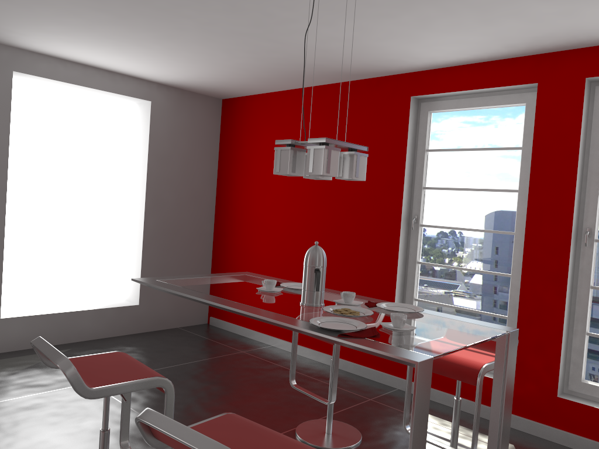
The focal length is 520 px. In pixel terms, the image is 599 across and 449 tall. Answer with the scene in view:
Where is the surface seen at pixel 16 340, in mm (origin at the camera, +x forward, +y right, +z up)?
(4540, -2475, -1016)

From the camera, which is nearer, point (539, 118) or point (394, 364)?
point (539, 118)

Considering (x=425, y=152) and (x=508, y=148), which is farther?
(x=425, y=152)

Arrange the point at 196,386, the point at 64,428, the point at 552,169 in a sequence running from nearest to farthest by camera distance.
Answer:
the point at 64,428 < the point at 552,169 < the point at 196,386

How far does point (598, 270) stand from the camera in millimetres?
3401

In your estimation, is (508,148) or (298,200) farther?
(298,200)

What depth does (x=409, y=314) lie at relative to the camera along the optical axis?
226 centimetres

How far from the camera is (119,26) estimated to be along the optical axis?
362 centimetres

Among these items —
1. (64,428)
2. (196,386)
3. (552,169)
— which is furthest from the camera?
(196,386)

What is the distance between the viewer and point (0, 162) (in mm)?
4344

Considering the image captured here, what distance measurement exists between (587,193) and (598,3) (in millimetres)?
1259

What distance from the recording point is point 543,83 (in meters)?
3.55

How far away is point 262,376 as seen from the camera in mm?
4335

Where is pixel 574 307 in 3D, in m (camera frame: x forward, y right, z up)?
(3.50, 1.85, -0.56)

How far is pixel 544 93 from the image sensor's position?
3.54 m

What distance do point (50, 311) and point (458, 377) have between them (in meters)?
3.83

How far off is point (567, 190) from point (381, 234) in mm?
1499

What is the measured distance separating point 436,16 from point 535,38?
28.7 inches

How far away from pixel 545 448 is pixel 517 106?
235 cm

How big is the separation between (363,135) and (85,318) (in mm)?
3139

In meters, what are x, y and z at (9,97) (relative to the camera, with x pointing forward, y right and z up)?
(4.35, -2.44, 1.06)

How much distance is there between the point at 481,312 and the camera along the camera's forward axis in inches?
155

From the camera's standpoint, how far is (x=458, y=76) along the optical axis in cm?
397
